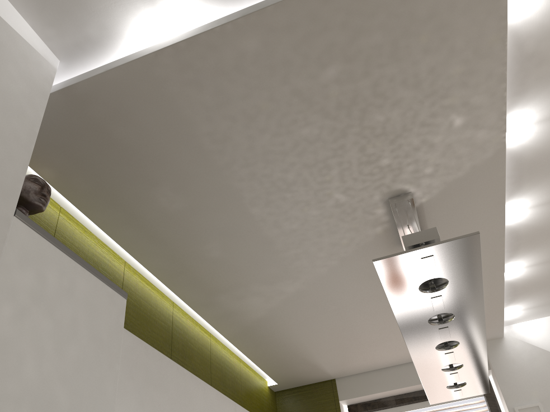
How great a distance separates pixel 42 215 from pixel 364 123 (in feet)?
4.68

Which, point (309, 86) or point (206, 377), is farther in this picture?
point (206, 377)

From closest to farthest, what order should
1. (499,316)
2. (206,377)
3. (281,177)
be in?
(281,177), (206,377), (499,316)

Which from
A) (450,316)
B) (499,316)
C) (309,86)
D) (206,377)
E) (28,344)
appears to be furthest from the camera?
(499,316)

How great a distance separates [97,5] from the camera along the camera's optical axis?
161 cm

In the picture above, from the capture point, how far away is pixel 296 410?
4.26 metres

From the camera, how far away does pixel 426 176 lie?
2305mm

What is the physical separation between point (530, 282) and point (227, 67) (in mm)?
2744

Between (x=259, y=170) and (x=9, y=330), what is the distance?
47.8 inches

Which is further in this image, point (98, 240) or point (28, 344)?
point (98, 240)

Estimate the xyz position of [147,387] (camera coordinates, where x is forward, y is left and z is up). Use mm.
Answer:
(1927, 495, -706)

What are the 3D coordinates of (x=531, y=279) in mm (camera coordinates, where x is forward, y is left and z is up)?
(3380, -1744, -499)

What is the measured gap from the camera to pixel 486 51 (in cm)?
179

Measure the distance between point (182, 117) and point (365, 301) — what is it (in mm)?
1875

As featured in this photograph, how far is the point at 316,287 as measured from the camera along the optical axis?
301 cm

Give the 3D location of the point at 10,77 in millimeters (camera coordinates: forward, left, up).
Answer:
(1471, 785, 382)

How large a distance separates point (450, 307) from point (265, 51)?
1.14 metres

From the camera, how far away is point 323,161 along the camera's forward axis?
2157 mm

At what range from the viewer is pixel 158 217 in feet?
7.71

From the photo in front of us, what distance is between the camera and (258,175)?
219 centimetres

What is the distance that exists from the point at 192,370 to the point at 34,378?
191cm

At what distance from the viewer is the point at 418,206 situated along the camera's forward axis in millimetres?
2477

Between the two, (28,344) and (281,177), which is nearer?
(28,344)
